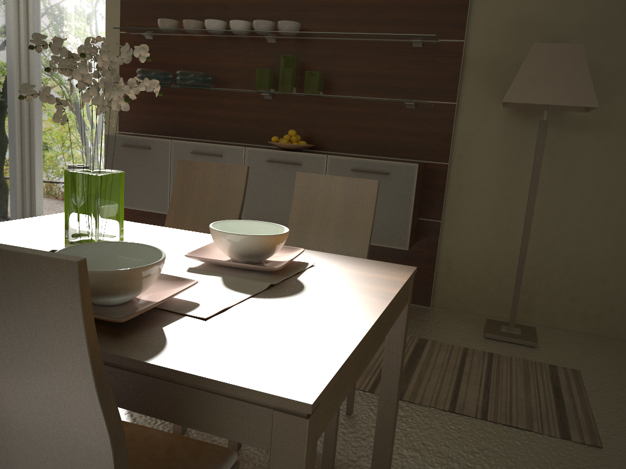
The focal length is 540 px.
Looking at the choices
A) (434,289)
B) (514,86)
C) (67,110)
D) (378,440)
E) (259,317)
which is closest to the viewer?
(259,317)

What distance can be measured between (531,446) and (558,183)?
1937 mm

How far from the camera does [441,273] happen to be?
3.90 m

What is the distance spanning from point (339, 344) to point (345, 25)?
3.25 metres

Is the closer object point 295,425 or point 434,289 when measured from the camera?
point 295,425

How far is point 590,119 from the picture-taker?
11.3 feet

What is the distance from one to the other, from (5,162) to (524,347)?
4.65 m

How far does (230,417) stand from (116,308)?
401mm

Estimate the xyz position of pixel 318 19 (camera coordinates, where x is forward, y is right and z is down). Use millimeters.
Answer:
(3884, 42, -1544)

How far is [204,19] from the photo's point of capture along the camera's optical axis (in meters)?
4.18

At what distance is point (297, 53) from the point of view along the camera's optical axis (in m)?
3.97

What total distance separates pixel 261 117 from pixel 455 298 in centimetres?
198

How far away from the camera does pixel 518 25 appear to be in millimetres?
3493

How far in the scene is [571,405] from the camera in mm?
2595

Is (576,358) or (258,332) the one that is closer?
(258,332)

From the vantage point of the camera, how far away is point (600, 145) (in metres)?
3.44

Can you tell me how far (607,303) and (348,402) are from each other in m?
2.19

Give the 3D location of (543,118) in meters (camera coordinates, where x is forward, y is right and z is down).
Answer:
(3.24, 1.38, -0.69)

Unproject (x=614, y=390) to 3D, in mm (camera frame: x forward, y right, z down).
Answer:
(2807, 1559, 809)

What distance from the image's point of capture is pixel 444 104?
368cm

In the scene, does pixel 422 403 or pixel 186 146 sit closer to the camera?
pixel 422 403

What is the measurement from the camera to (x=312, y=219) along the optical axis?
226 cm

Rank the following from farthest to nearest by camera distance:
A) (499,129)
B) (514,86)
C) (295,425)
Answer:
(499,129) > (514,86) > (295,425)
